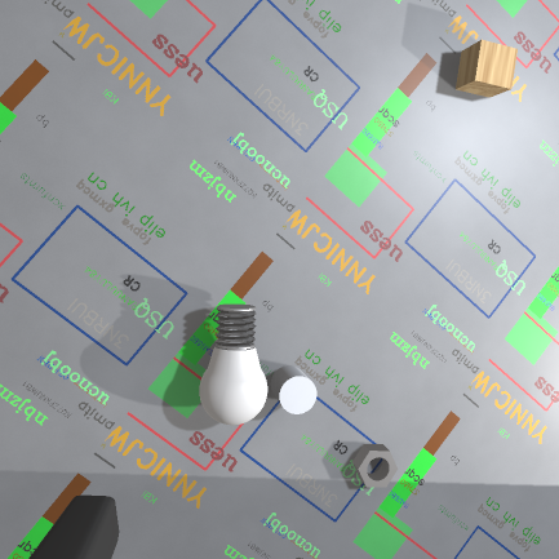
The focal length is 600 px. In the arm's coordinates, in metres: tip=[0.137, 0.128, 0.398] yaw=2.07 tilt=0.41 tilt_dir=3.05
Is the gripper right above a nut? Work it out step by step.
Nut: at (384, 470)
Spot straight below the gripper: (210, 301)
Gap right in the picture ≈ 0.123 m
Gap up in the picture ≈ -0.122 m
Picture right, in the arm's axes = (cos(yaw), sin(yaw)) = (cos(2.07), sin(2.07)) = (-0.479, 0.878)
Picture up, in the arm's axes = (-sin(yaw), cos(yaw)) = (-0.878, -0.479)
Move = gap right × picture right + gap up × picture up = 0.123 × (-0.479, 0.878) + (-0.122) × (-0.878, -0.479) = (0.048, 0.166) m
Target = tip + move = (0.137, 0.128) + (0.048, 0.166) = (0.185, 0.294) m
Length of the move = √(0.048² + 0.166²) = 0.173 m
Lined up (within 0.02 m)? 0.173 ≥ 0.02, so no
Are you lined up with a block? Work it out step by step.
Block: at (487, 69)
Spot straight below the gripper: (210, 301)
Gap right in the picture ≈ 0.185 m
Gap up in the picture ≈ 0.160 m
Picture right, in the arm's axes = (cos(yaw), sin(yaw)) = (cos(2.07), sin(2.07)) = (-0.479, 0.878)
Picture up, in the arm's axes = (-sin(yaw), cos(yaw)) = (-0.878, -0.479)
Move = gap right × picture right + gap up × picture up = 0.185 × (-0.479, 0.878) + 0.160 × (-0.878, -0.479) = (-0.229, 0.086) m
Target = tip + move = (0.137, 0.128) + (-0.229, 0.086) = (-0.092, 0.214) m
Length of the move = √((-0.229)² + 0.086²) = 0.245 m
Lined up (within 0.02 m)? 0.245 ≥ 0.02, so no
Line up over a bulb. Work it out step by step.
Bulb: at (234, 369)
Spot straight below the gripper: (210, 301)
Gap right in the picture ≈ 0.011 m
Gap up in the picture ≈ -0.038 m
Picture right, in the arm's axes = (cos(yaw), sin(yaw)) = (cos(2.07), sin(2.07)) = (-0.479, 0.878)
Picture up, in the arm's axes = (-sin(yaw), cos(yaw)) = (-0.878, -0.479)
Move = gap right × picture right + gap up × picture up = 0.011 × (-0.479, 0.878) + (-0.038) × (-0.878, -0.479) = (0.028, 0.028) m
Target = tip + move = (0.137, 0.128) + (0.028, 0.028) = (0.165, 0.156) m
Length of the move = √(0.028² + 0.028²) = 0.040 m
Lined up before moving (within 0.02 m)? 0.040 ≥ 0.02, so no
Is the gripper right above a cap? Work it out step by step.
Cap: at (293, 390)
Spot straight below the gripper: (210, 301)
Gap right in the picture ≈ 0.050 m
Gap up in the picture ≈ -0.054 m
Picture right, in the arm's axes = (cos(yaw), sin(yaw)) = (cos(2.07), sin(2.07)) = (-0.479, 0.878)
Picture up, in the arm's axes = (-sin(yaw), cos(yaw)) = (-0.878, -0.479)
Move = gap right × picture right + gap up × picture up = 0.050 × (-0.479, 0.878) + (-0.054) × (-0.878, -0.479) = (0.023, 0.070) m
Target = tip + move = (0.137, 0.128) + (0.023, 0.070) = (0.160, 0.198) m
Length of the move = √(0.023² + 0.070²) = 0.074 m
Lined up (within 0.02 m)? 0.074 ≥ 0.02, so no
